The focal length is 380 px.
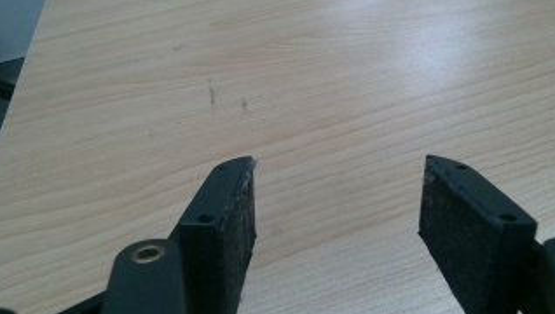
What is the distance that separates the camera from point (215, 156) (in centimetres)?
23.2

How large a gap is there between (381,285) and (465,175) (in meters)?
0.095

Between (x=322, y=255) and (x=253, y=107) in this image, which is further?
(x=253, y=107)

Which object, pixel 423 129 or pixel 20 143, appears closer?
pixel 423 129

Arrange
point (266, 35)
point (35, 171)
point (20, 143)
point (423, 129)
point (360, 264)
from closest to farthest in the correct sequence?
point (360, 264) → point (423, 129) → point (35, 171) → point (20, 143) → point (266, 35)

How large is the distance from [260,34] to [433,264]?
0.229 metres

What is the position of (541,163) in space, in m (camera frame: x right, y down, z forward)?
(0.143, 0.003, 0.194)

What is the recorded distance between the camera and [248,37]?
1.040ft

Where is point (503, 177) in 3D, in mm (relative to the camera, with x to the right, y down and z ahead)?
(119, 11, 192)

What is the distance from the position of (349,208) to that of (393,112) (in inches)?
3.05

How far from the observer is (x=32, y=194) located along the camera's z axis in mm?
233

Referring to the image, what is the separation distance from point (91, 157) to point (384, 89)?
19.5 centimetres

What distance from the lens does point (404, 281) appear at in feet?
0.539

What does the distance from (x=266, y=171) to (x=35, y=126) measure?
0.176 metres

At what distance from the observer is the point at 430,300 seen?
157 mm

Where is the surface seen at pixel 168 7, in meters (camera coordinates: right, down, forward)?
(-0.103, -0.142, 0.370)

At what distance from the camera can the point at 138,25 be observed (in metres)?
0.355

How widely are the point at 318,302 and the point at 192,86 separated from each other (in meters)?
0.183

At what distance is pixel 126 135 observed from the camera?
25.6 cm

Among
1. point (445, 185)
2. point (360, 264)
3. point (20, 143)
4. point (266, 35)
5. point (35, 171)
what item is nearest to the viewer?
point (445, 185)

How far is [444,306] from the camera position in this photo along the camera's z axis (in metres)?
0.155

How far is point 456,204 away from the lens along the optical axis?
0.080 m

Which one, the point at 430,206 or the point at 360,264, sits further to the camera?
the point at 360,264
